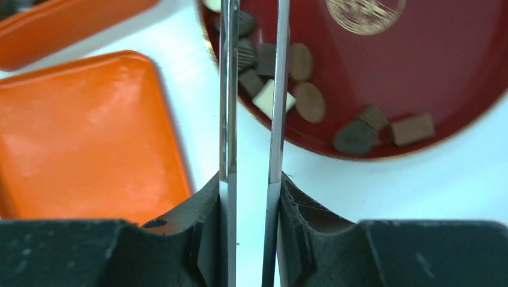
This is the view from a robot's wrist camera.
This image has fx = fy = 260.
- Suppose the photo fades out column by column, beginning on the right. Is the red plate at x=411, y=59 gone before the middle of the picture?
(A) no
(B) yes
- (B)
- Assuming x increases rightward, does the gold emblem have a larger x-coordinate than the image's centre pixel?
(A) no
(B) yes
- (B)
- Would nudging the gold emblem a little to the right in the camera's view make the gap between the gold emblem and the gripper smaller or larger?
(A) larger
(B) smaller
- (A)
